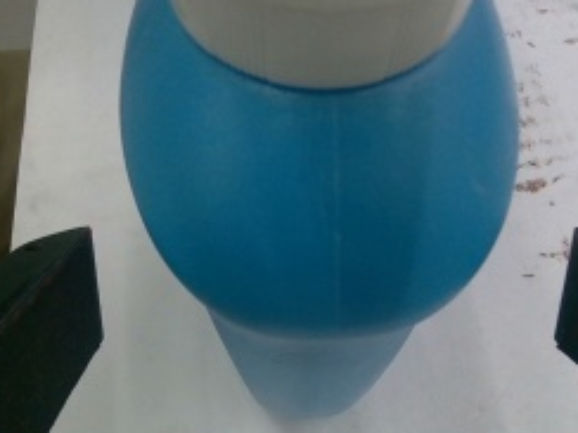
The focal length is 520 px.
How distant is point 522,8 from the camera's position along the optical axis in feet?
0.94

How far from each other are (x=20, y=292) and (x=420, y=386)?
171 millimetres

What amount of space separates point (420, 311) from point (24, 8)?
4.437ft

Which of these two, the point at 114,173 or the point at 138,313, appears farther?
the point at 114,173

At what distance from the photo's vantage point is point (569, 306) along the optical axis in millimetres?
94

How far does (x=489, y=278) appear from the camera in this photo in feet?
0.73

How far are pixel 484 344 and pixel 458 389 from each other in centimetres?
2.2

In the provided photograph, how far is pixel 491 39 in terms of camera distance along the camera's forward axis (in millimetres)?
59

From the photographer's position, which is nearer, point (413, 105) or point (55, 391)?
point (413, 105)

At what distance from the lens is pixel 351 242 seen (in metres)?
0.06

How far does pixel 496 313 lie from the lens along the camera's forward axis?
217 millimetres

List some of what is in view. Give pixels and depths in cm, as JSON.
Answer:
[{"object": "bottle", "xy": [323, 209], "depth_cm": 5.4}]

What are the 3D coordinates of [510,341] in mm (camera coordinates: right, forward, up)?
(91, 212, -52)

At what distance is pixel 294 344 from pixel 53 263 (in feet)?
0.13

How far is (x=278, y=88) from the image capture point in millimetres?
50

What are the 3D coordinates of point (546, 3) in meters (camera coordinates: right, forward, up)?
(0.143, 0.288, 0.118)

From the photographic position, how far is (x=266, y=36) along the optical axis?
0.04 m

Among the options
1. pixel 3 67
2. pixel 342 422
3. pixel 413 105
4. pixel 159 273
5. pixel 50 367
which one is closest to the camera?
pixel 413 105
